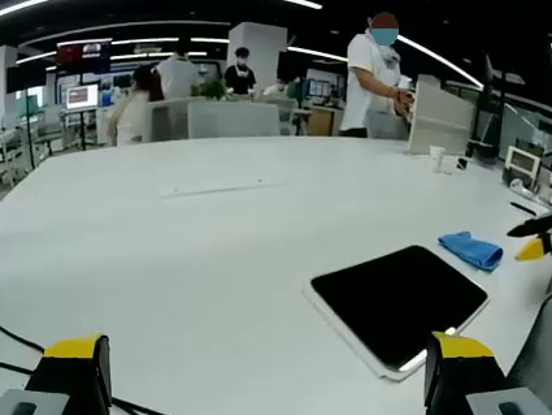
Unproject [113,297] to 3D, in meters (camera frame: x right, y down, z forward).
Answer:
(-0.194, 0.105, 0.275)

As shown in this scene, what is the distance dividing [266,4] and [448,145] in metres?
4.512

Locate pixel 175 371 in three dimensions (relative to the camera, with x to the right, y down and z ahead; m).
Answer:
(-0.088, 0.145, 0.202)

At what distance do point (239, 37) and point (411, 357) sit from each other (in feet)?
20.053

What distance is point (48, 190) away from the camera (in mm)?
581

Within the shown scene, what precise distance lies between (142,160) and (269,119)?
0.673 meters

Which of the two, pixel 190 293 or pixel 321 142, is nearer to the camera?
pixel 190 293

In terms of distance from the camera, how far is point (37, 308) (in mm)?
226

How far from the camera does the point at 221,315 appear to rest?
274mm

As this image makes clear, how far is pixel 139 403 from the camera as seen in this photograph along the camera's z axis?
164 millimetres

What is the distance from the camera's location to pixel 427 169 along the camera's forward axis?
1008mm

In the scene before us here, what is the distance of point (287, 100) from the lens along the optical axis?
312.5cm

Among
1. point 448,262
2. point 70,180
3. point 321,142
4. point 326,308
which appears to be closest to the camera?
point 326,308

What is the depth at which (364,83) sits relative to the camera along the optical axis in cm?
150.7

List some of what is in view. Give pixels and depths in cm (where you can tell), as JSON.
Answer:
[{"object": "white table", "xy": [200, 245], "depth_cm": 40.0}, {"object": "mirror", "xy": [399, 299]}]

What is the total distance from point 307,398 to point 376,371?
72 millimetres

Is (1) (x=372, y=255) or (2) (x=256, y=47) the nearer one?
(1) (x=372, y=255)

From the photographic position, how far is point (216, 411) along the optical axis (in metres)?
0.171
